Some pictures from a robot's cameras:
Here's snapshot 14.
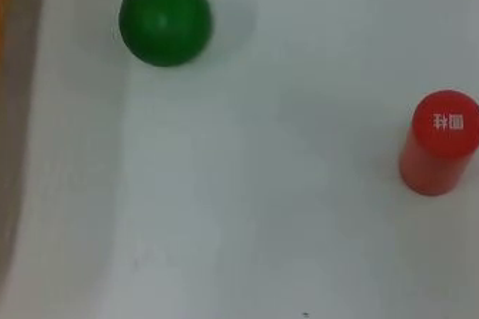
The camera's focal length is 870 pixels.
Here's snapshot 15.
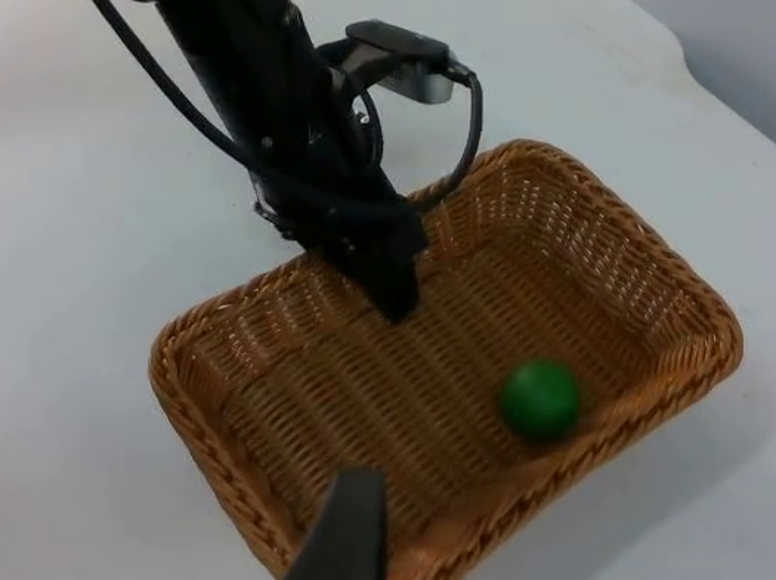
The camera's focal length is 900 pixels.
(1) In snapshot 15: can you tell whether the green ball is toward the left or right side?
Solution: right
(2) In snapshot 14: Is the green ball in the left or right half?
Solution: left
